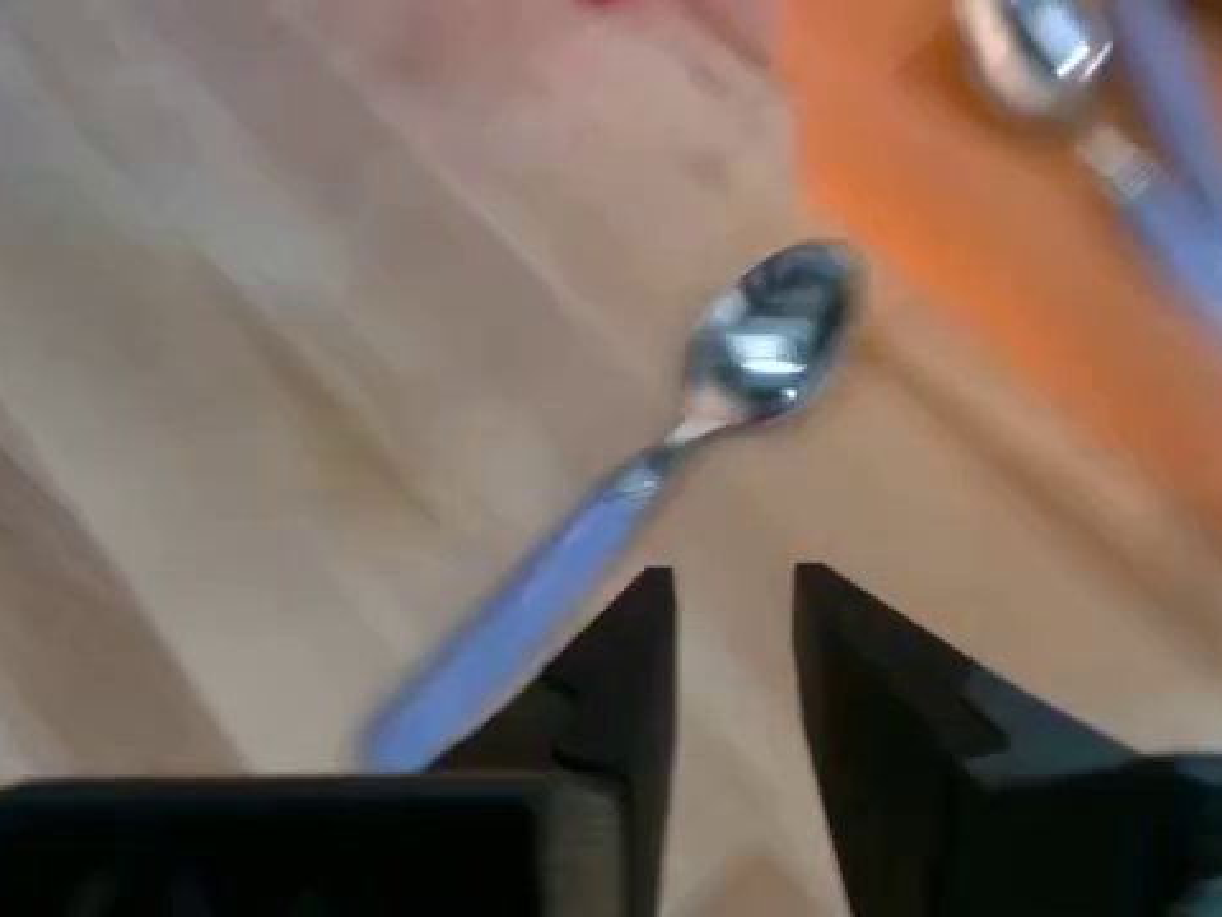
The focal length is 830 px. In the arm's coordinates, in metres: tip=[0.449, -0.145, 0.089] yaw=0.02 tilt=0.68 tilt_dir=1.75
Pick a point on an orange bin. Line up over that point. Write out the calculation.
Orange bin: pixel (958, 189)
Going straight down, the gripper lands at: (751, 657)
Offset right in the image ≈ 0.058 m
Offset up in the image ≈ 0.123 m
Image right, in the arm's axes = (cos(yaw), sin(yaw)) = (cos(0.02), sin(0.02)) = (1.000, 0.020)
Image up, in the arm's axes = (-sin(yaw), cos(yaw)) = (-0.020, 1.000)
Move = offset right · image right + offset up · image up = 0.058 · (1.000, 0.020) + 0.123 · (-0.020, 1.000) = (0.056, 0.124) m
Goal = tip + move = (0.449, -0.145) + (0.056, 0.124) = (0.505, -0.021) m
Length of the move = √(0.056² + 0.124²) = 0.136 m
Lined up before the move (within 0.02 m)? 0.136 ≥ 0.02, so no
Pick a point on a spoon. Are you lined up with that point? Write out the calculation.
Spoon: pixel (765, 342)
Going straight down, the gripper lands at: (751, 657)
Offset right in the image ≈ 0.006 m
Offset up in the image ≈ 0.080 m
Image right, in the arm's axes = (cos(yaw), sin(yaw)) = (cos(0.02), sin(0.02)) = (1.000, 0.020)
Image up, in the arm's axes = (-sin(yaw), cos(yaw)) = (-0.020, 1.000)
Move = offset right · image right + offset up · image up = 0.006 · (1.000, 0.020) + 0.080 · (-0.020, 1.000) = (0.004, 0.080) m
Goal = tip + move = (0.449, -0.145) + (0.004, 0.080) = (0.453, -0.065) m
Length of the move = √(0.004² + 0.080²) = 0.080 m
Lined up (within 0.02 m)? 0.080 ≥ 0.02, so no
